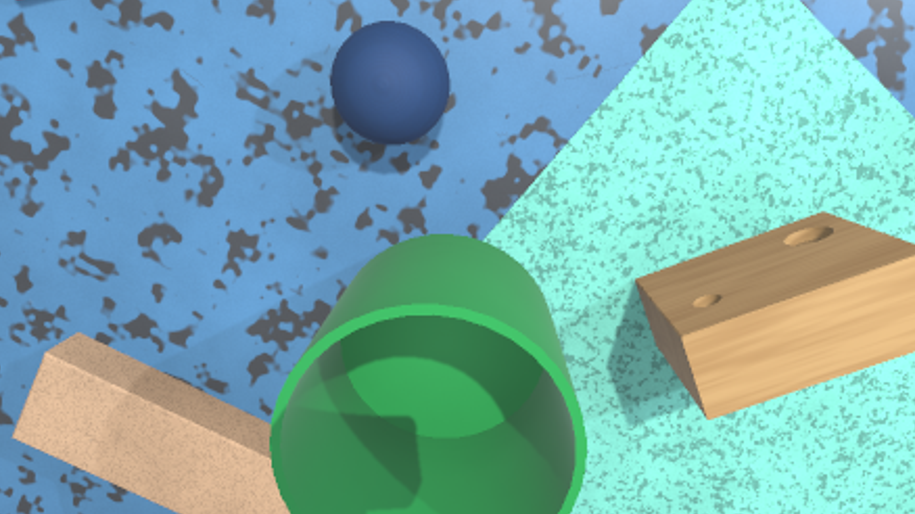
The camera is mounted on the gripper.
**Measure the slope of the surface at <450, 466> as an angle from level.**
Approximately 90 degrees.

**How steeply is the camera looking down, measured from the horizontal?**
Approximately 76 degrees.

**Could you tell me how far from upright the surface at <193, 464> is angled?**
Approximately 90 degrees.

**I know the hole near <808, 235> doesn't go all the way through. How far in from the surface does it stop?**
Approximately 0.2 inches.

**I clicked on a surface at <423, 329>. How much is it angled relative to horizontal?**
Approximately 0 degrees.

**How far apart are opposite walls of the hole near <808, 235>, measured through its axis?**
Approximately 0.6 inches.

